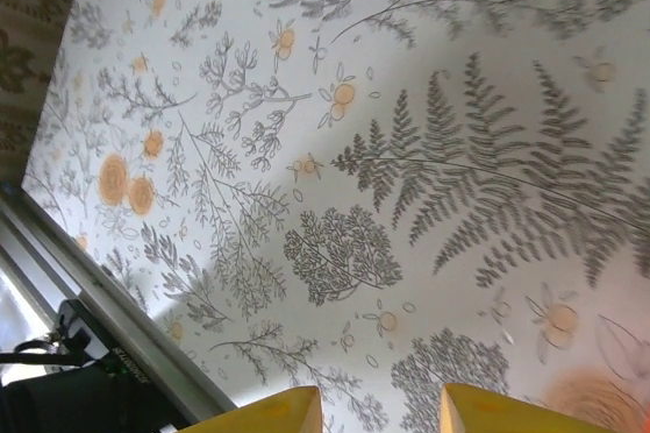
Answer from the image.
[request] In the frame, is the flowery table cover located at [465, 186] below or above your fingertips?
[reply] Above.
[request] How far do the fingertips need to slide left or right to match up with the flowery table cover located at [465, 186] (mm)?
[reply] Right by 41 mm.
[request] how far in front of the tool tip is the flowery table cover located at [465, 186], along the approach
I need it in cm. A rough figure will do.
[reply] 13 cm.
